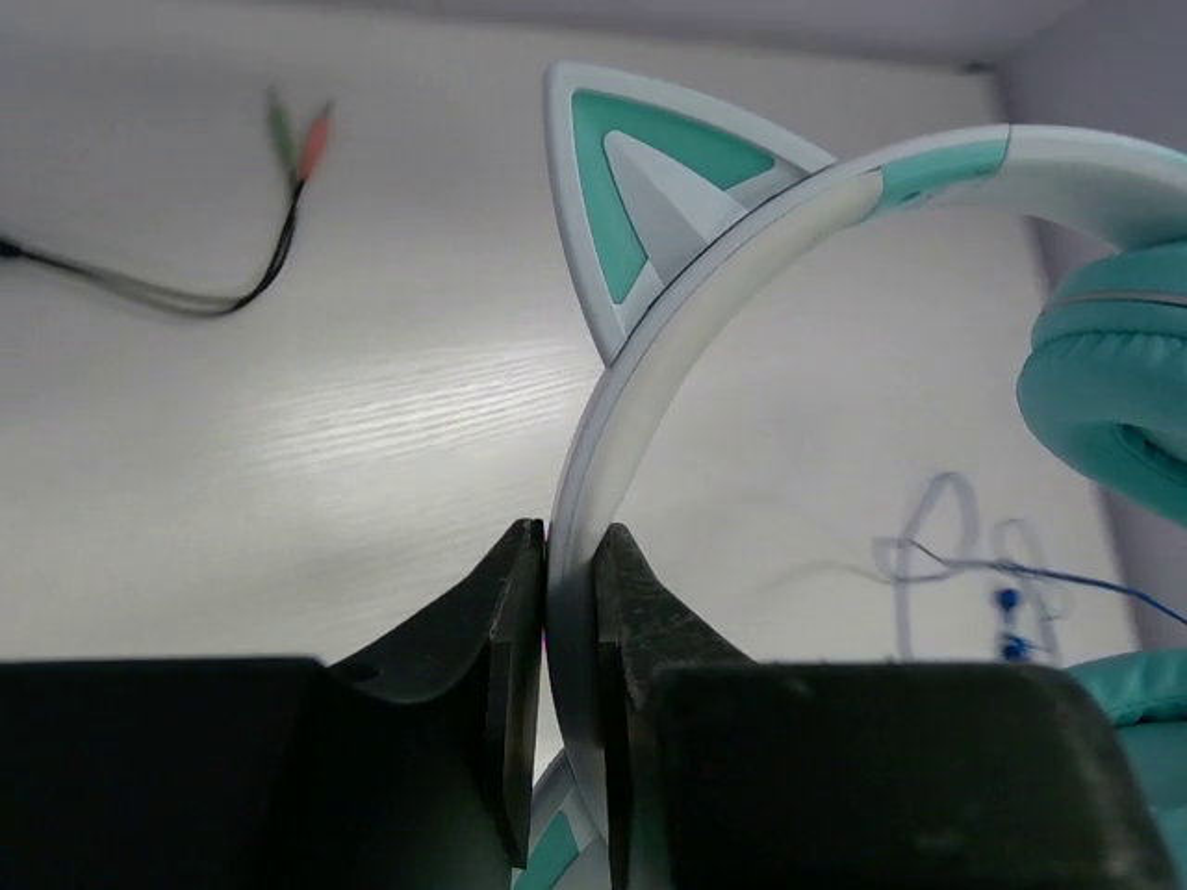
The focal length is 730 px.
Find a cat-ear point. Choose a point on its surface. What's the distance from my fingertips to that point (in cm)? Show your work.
Where the fingertips would meet: pixel (570, 534), depth ≈ 14.9 cm
Cat-ear point: pixel (640, 177), depth ≈ 12.5 cm
Forward = object depth − fingertip depth = 12.5 − 14.9 = -2.4 cm
Right of the fingertips ≈ 1.3 cm
Down from the fingertips ≈ -6.4 cm
Total distance = √(forward² + right² + down²) = √((-2.4)² + 1.3² + (-6.4)²) = 7.0 cm
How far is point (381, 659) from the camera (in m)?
0.079
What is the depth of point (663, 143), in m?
0.126
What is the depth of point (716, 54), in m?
0.514
